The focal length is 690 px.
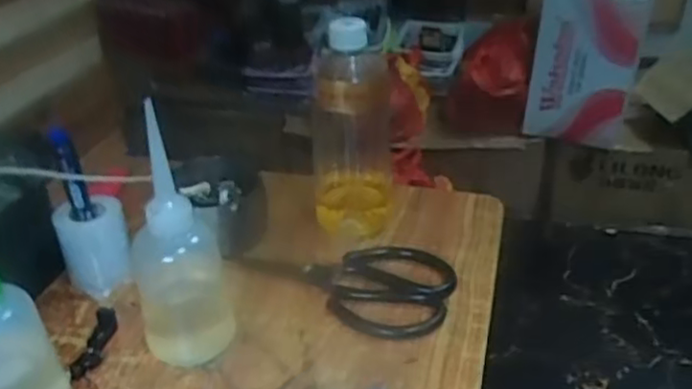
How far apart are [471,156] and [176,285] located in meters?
1.457

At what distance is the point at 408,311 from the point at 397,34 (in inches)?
72.92

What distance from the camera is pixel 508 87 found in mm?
1804

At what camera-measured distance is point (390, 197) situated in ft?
2.148

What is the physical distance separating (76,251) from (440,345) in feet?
0.971

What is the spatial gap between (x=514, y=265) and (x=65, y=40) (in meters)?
1.331

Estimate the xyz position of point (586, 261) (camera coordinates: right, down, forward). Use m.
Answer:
(0.620, 0.172, 1.788)

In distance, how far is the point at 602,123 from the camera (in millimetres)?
1837

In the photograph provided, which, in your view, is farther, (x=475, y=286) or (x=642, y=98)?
(x=642, y=98)

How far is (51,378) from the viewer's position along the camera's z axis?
0.446 m

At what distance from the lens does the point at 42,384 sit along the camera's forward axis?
441 millimetres

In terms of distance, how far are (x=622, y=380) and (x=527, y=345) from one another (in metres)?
0.202

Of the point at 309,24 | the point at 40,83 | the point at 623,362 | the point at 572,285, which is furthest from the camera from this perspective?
the point at 309,24

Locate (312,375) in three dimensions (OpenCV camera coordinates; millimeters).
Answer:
(-23, 125, 481)

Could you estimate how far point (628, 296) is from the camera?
1661 millimetres

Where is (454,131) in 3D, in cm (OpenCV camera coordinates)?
(30.1, -17.4, 191.8)

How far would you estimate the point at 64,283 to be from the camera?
0.572 m

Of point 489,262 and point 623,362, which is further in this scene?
point 623,362

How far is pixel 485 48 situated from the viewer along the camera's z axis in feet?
6.476

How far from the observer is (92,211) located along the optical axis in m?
0.559

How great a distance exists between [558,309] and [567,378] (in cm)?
22.2

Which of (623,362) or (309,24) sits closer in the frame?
(623,362)

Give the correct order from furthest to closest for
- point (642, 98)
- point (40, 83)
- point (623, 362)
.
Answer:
point (642, 98), point (623, 362), point (40, 83)
